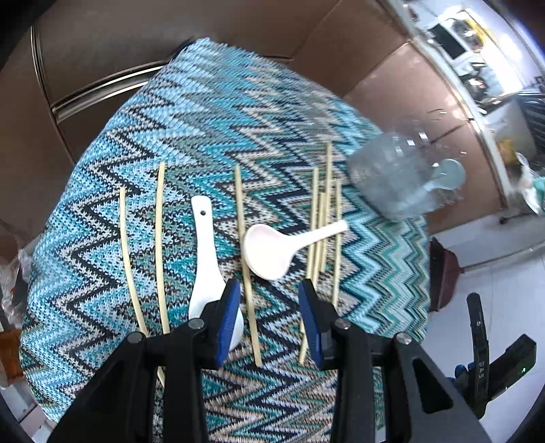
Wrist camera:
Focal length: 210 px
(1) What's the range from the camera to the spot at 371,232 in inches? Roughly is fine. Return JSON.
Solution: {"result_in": 11}
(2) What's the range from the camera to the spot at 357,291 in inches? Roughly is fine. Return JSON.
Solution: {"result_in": 9}
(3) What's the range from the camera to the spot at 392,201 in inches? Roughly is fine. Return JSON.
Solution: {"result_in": 10}
